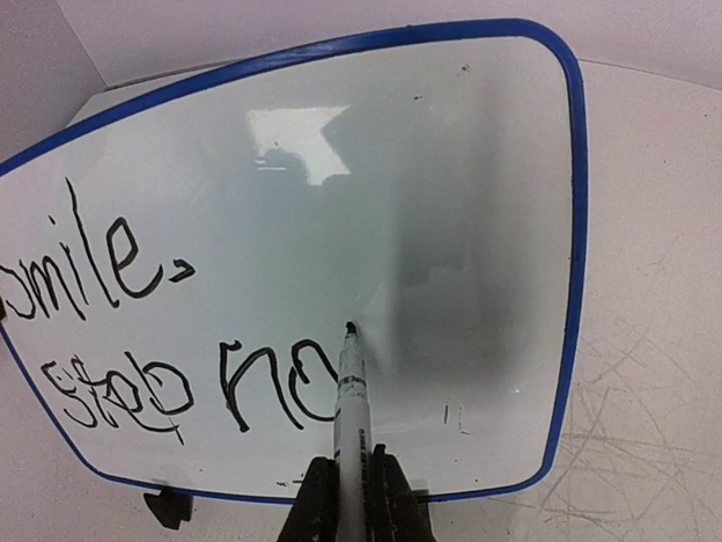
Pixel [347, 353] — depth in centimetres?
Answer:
12.8
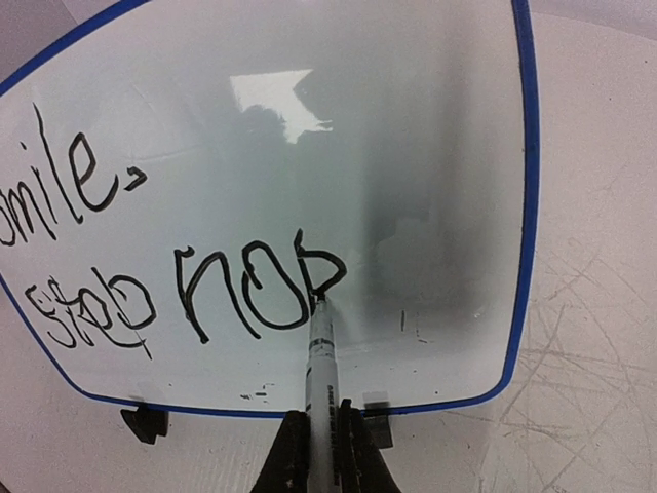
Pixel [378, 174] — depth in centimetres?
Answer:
11.3
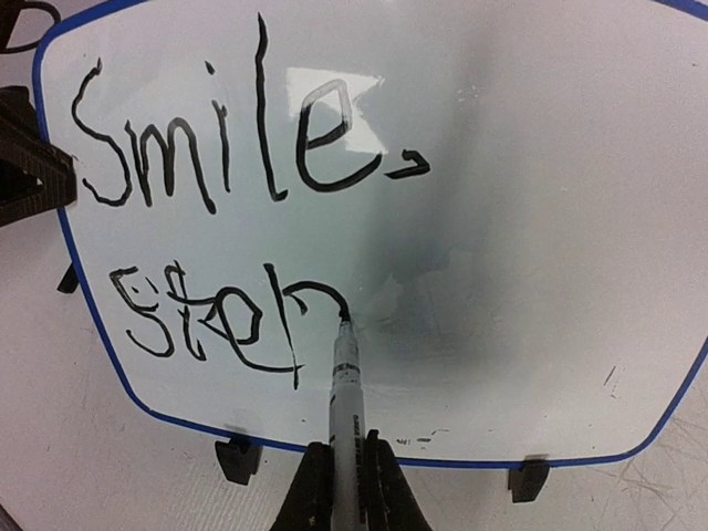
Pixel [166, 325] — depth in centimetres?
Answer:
15.8
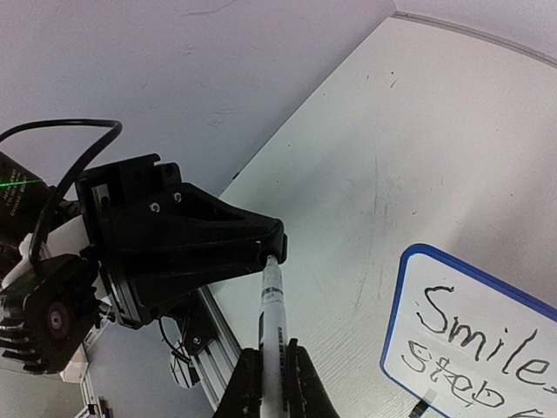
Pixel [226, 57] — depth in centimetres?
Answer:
49.2
